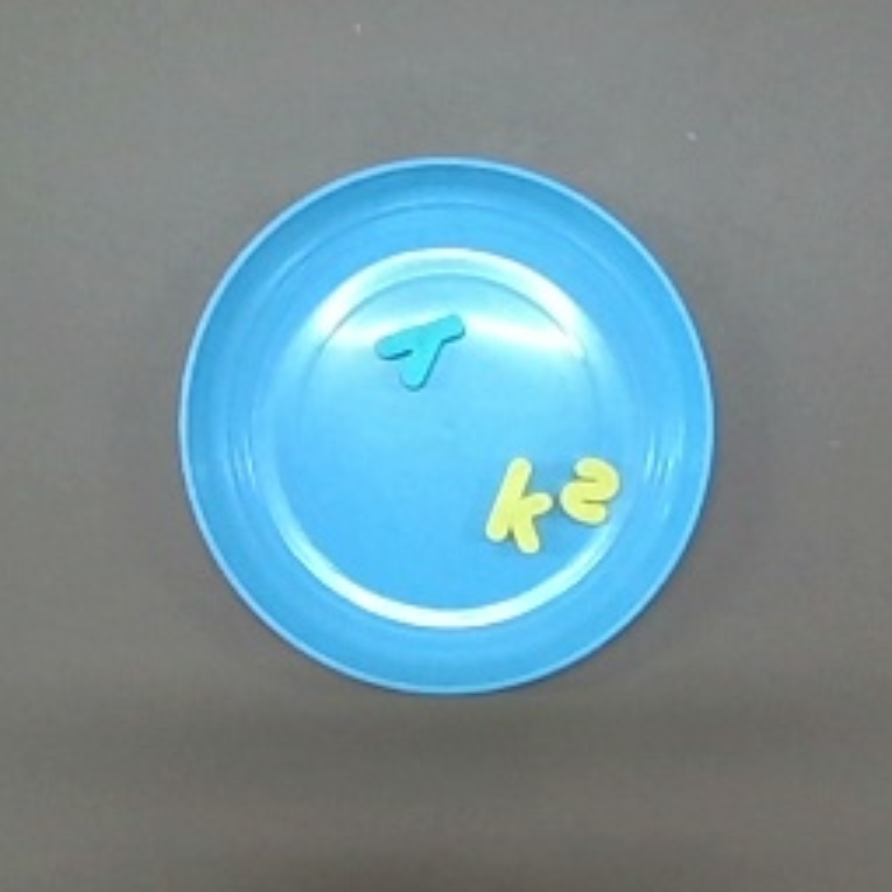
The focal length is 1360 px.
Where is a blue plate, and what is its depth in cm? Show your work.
Pixel: (449, 418)
Opposite edges: (183, 425), (711, 425)
Size in pixels = 711 − 183 = 528 px
True size ≈ 19.7 cm
Distance = focal length × true size ÷ size in pixels = 1360 × 19.7 ÷ 528 = 50.7 cm
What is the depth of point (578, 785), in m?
0.542
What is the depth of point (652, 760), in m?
0.541
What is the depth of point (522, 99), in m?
0.513
